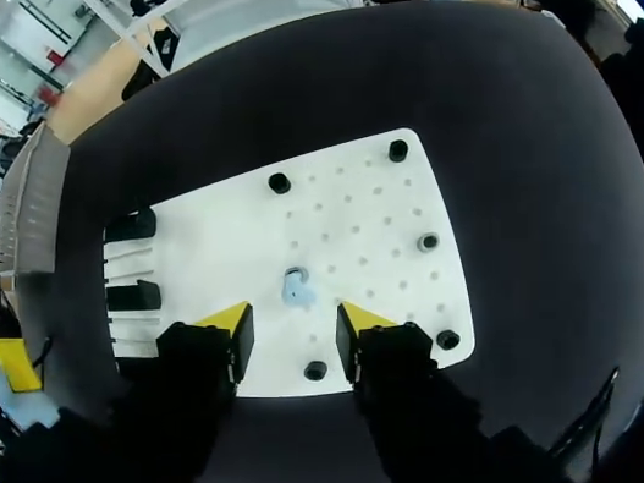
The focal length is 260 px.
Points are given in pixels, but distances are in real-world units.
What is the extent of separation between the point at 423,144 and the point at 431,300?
0.10 metres

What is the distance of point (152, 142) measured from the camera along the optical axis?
20.8 centimetres

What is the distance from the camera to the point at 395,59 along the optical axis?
0.583ft

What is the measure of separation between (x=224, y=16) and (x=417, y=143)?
5.606ft

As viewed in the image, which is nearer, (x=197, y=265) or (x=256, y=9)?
(x=197, y=265)

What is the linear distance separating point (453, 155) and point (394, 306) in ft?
0.36

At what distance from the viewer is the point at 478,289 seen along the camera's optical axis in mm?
143

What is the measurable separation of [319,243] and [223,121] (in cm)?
13.8

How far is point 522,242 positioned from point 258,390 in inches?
8.11

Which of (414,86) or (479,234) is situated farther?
(414,86)

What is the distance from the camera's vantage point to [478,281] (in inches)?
5.67

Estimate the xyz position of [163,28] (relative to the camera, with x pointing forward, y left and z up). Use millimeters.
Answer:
(1067, 1088, 1452)

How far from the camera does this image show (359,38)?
0.19 m

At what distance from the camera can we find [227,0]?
98.4 centimetres

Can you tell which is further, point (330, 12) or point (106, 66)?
point (106, 66)

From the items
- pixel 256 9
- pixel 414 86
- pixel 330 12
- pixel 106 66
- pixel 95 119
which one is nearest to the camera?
pixel 414 86

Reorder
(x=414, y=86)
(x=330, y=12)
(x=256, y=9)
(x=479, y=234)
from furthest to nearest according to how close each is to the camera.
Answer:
1. (x=256, y=9)
2. (x=330, y=12)
3. (x=414, y=86)
4. (x=479, y=234)

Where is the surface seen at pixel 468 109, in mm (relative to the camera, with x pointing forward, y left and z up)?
(161, -119, 100)

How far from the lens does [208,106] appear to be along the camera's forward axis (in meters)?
0.20

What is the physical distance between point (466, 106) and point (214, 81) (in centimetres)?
23.6

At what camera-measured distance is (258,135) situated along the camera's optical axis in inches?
7.28

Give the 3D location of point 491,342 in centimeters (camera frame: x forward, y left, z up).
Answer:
(13.6, -11.3, -7.0)

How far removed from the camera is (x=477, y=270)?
14.5 cm
